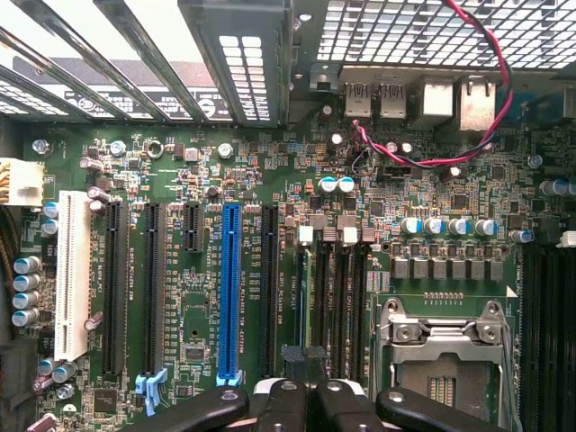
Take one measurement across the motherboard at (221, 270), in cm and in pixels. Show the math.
True span ≈ 26.7 cm
Edges: (38, 272), (522, 269)
Span in the image = sqrt((522 - 38)^2 + (272 - 269)^2) = 484 px
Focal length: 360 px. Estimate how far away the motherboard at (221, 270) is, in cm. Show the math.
Depth = focal length * true span / span in the image = 360 * 26.7 / 484 = 19.9 cm
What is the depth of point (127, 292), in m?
0.192
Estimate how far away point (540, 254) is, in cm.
19.2
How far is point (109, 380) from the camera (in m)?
0.192
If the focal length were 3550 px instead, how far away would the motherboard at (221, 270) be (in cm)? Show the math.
Depth = focal length * true span / span in the image = 3550 * 26.7 / 484 = 195.8 cm
